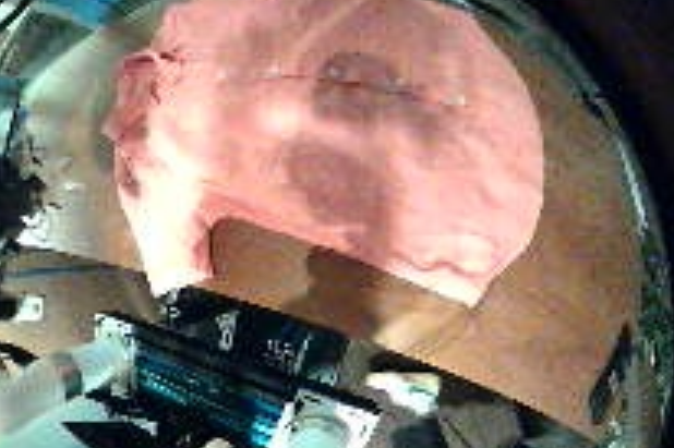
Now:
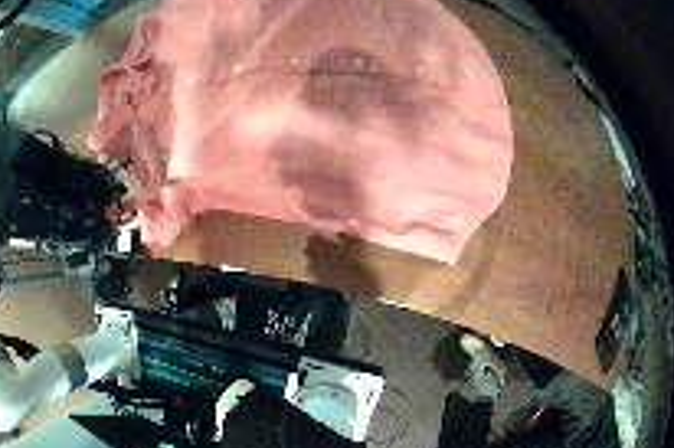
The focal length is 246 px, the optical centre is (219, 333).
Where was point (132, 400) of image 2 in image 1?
[127, 410]
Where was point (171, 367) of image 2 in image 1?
[168, 383]
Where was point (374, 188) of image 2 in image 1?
[402, 217]
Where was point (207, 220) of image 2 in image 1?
[223, 229]
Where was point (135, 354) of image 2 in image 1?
[132, 367]
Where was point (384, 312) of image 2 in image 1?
hidden
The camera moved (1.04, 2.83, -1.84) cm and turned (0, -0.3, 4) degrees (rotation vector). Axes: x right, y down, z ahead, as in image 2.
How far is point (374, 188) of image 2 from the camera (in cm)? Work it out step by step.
Same point in image 1: (402, 217)
Lens distortion: too large to triangulate
Depth by eye ≈ 21.9 cm
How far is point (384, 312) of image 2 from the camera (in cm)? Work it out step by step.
Same point in image 1: hidden, so can't triangulate
Depth by eye ≈ 85.3 cm
